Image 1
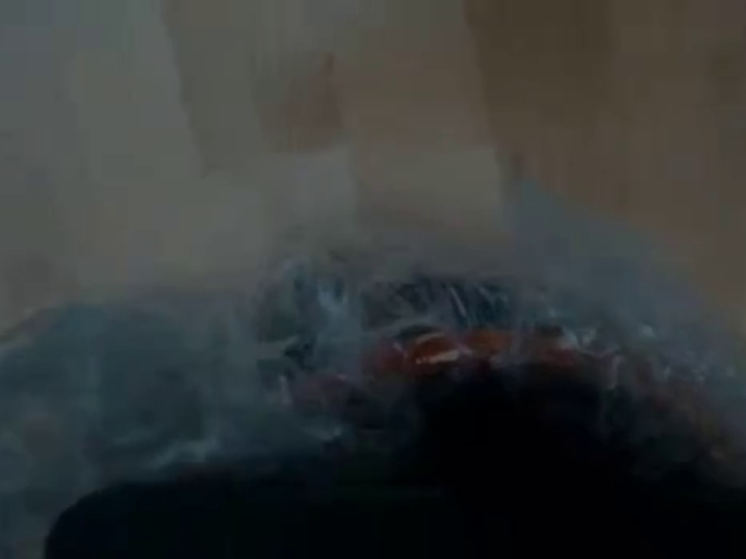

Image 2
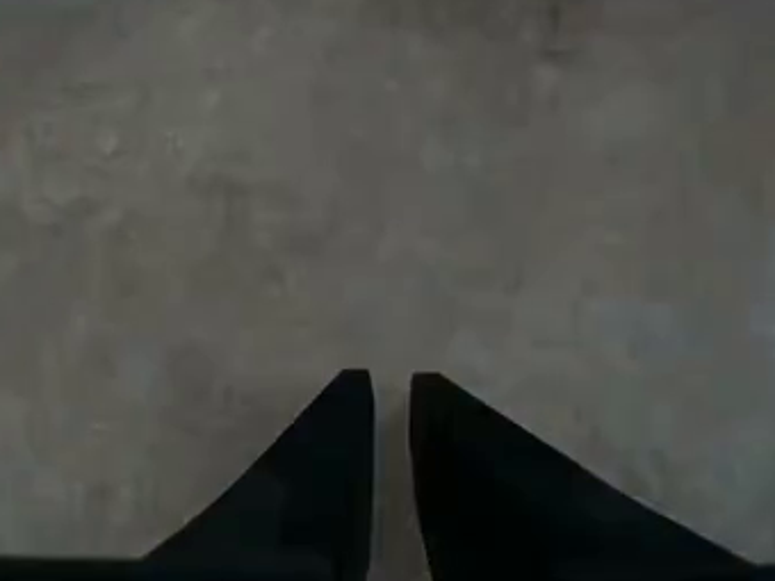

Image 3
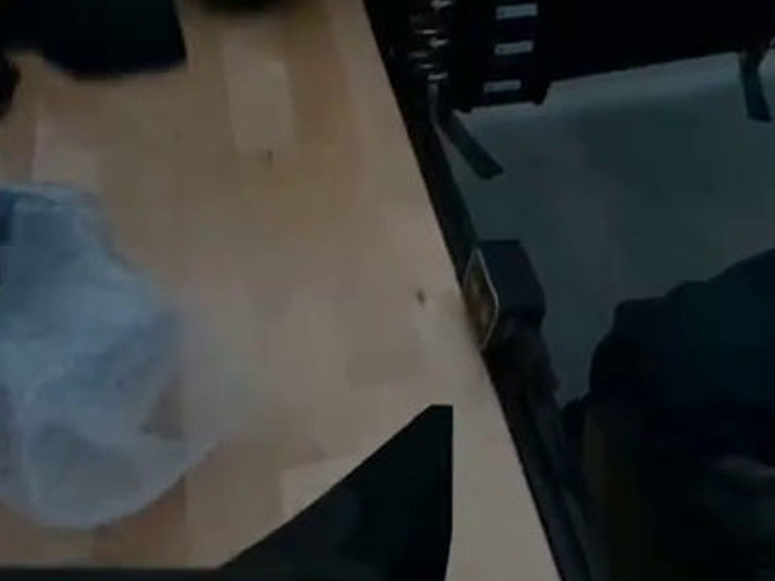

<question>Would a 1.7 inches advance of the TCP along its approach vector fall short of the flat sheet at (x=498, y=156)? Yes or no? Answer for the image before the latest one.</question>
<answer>No</answer>
